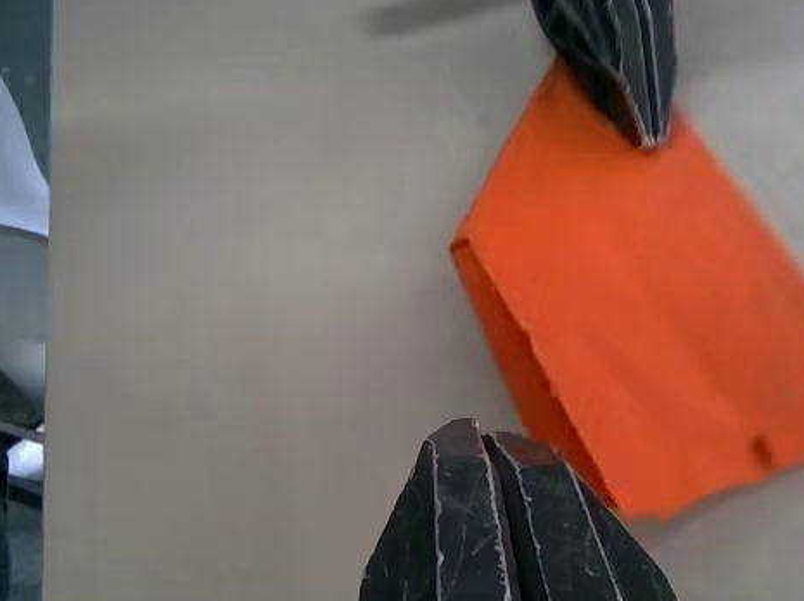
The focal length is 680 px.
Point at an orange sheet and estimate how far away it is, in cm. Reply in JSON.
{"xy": [664, 342], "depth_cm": 14.9}
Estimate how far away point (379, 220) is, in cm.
16.4
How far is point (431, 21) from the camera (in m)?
0.196
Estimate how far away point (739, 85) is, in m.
0.178
